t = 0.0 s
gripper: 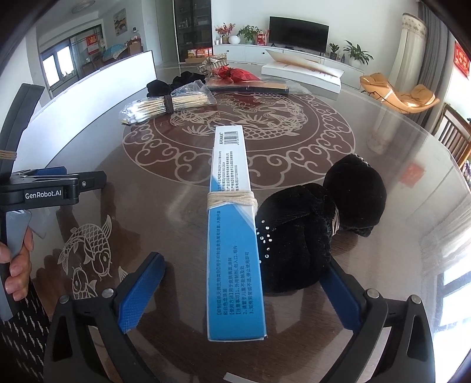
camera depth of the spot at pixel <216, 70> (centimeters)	30.6
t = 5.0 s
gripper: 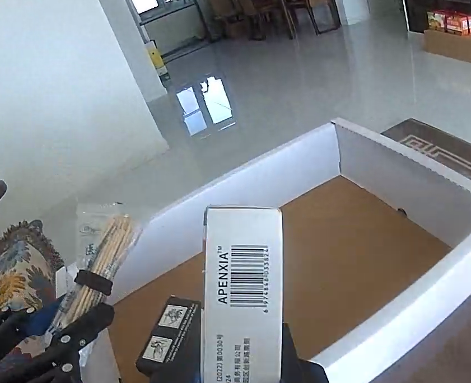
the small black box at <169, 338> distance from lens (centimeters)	36.4
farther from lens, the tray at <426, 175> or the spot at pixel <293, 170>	spot at pixel <293, 170>
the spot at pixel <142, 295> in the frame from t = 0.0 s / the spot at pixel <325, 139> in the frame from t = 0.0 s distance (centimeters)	24.2
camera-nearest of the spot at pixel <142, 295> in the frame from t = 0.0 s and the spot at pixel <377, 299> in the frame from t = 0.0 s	spot at pixel <377, 299> in the frame from t = 0.0 s
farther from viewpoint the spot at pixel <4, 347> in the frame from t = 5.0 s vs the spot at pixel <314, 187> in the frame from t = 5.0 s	spot at pixel <314, 187> in the frame from t = 5.0 s
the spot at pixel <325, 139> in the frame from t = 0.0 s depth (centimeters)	20.2
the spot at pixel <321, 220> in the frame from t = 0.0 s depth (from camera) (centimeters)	9.3
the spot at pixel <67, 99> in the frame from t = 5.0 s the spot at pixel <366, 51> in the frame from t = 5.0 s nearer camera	spot at pixel <67, 99> in the frame from t = 5.0 s
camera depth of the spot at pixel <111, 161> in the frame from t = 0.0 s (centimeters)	18.5
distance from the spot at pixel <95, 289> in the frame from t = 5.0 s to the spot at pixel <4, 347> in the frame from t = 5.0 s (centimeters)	8.6
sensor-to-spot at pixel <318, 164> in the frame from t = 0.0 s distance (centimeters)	17.4
